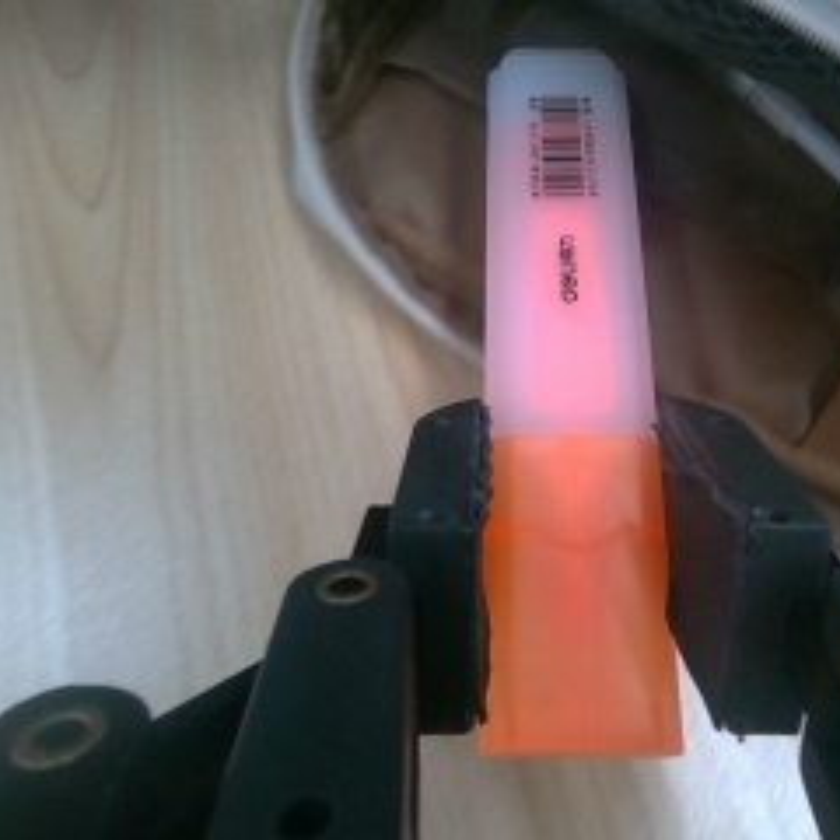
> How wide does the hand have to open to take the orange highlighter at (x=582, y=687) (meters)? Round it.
0.02
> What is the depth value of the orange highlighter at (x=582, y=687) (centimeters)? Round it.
8
